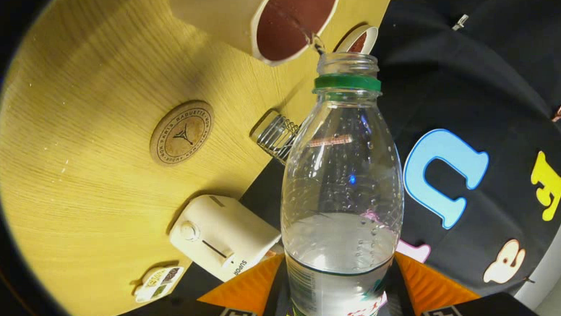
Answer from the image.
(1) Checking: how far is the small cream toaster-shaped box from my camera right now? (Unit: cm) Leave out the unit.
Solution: 32.6
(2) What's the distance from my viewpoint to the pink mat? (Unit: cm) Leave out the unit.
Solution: not in view
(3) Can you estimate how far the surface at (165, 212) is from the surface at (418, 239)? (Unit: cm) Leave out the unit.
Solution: 68.2
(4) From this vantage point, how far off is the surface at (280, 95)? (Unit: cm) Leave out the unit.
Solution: 40.7
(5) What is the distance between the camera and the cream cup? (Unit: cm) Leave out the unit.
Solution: 8.2
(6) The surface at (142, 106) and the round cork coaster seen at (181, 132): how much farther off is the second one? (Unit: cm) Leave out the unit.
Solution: 6.8
